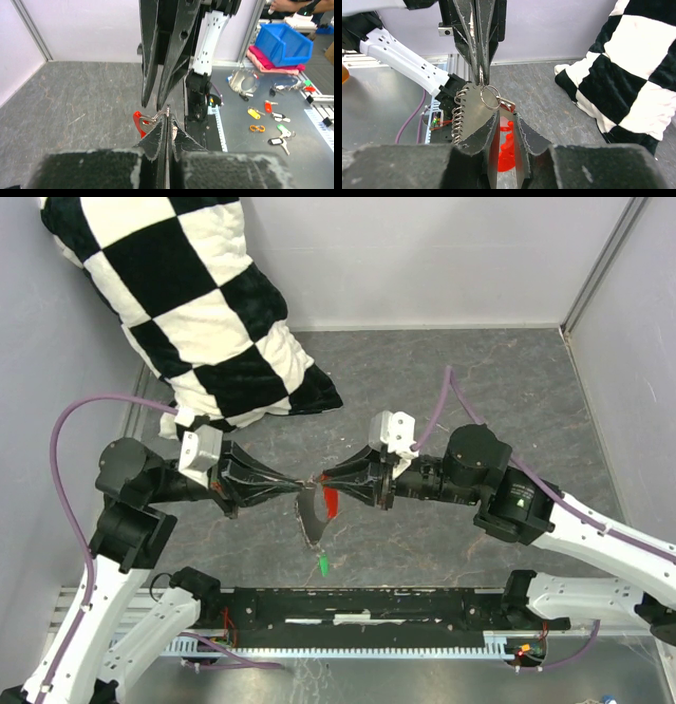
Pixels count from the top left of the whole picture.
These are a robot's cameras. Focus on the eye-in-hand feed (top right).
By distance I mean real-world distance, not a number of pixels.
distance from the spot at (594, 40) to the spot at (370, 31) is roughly 84 centimeters
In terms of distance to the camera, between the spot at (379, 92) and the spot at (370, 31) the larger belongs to the spot at (379, 92).
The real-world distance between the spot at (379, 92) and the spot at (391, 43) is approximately 30 centimeters.
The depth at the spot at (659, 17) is 43 centimeters.
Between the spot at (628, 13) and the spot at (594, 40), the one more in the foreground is the spot at (628, 13).
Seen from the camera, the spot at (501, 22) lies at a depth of 20 centimeters.
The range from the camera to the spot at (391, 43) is 39 centimeters.
